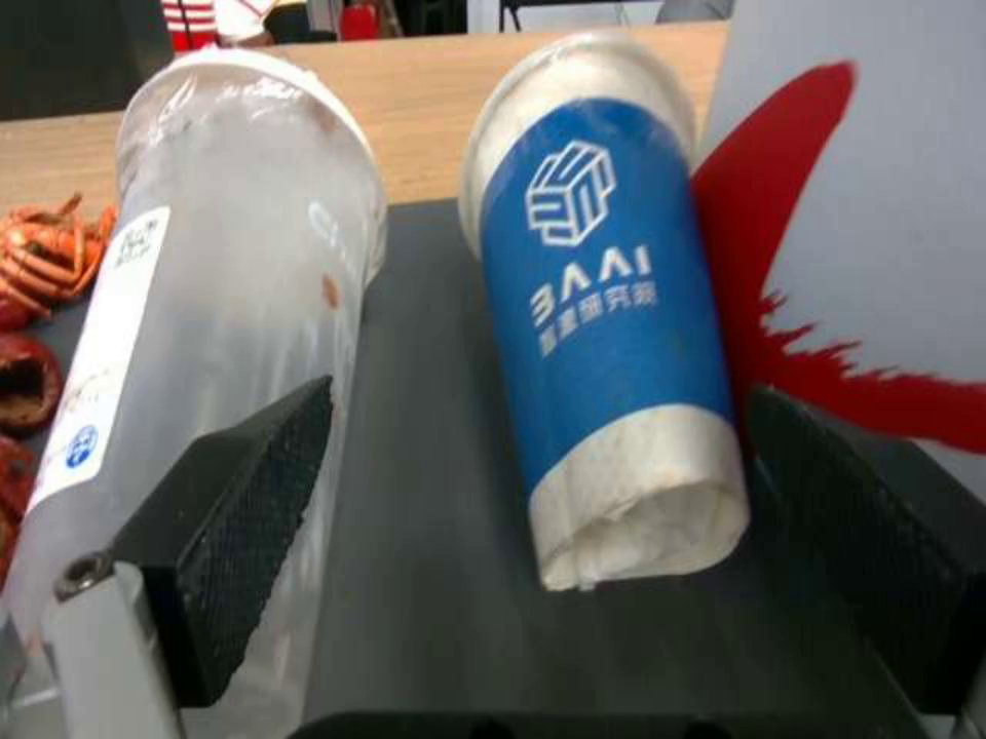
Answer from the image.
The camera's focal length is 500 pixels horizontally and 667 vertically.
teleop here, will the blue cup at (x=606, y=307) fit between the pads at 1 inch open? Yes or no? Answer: No
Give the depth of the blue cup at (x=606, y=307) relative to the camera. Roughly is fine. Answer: 13 centimeters or so.
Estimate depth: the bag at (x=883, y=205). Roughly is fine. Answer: The bag at (x=883, y=205) sits about 11 centimeters away.
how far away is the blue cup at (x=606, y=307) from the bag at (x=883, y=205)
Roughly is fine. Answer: About 6 centimeters.
